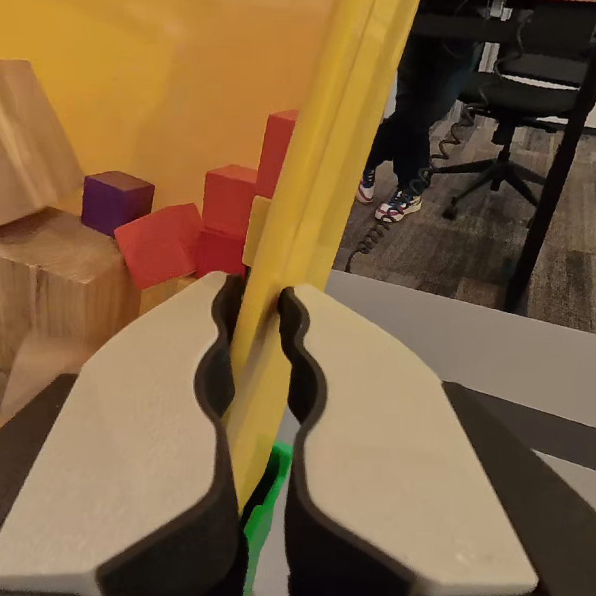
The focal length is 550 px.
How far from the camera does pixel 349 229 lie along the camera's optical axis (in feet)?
7.971

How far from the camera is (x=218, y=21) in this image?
0.613 ft

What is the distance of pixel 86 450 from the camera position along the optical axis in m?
0.076

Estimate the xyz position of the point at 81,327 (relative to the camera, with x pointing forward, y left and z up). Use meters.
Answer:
(0.184, 0.075, -0.011)

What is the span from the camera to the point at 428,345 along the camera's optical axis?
0.507 metres

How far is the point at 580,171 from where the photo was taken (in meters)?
3.420

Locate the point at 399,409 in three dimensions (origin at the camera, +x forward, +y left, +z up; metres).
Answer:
(0.088, -0.016, -0.018)

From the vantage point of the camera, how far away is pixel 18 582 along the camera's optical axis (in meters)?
0.059

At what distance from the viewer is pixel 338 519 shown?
6.9cm

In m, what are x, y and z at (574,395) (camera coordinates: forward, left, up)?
(0.460, -0.224, -0.083)

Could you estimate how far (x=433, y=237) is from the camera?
243.1 centimetres

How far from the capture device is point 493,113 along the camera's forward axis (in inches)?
100.41
